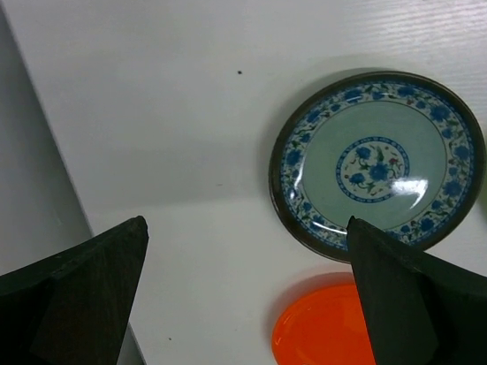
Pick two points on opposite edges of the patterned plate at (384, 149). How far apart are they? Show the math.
Real size ≈ 14.9 cm
Edge pixels: (269, 180), (483, 147)
Apparent size = √((483 - 269)² + (180 - 147)²) = 217 px
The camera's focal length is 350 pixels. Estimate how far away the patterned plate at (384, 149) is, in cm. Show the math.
Distance = focal length × real size / apparent size = 350 × 14.9 / 217 = 24.0 cm
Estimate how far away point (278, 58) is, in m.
0.23
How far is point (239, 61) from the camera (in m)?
0.24
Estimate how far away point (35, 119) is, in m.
0.33
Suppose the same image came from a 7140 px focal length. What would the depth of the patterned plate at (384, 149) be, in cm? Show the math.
Distance = focal length × real size / apparent size = 7140 × 14.9 / 217 = 490.3 cm
